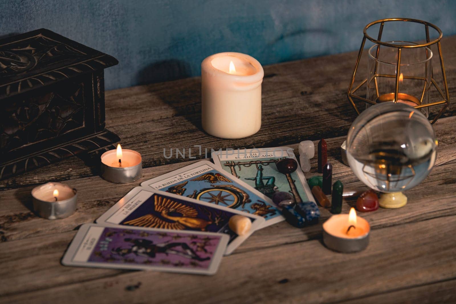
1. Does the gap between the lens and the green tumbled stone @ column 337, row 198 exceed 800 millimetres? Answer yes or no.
No.
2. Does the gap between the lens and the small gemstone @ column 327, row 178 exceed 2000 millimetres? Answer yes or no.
No.
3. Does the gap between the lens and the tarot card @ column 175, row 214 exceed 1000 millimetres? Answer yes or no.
No.
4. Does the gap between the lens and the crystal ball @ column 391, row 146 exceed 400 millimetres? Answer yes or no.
Yes.
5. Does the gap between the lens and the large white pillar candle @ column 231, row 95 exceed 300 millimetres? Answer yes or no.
Yes.
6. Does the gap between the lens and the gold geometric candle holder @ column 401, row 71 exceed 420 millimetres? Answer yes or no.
Yes.
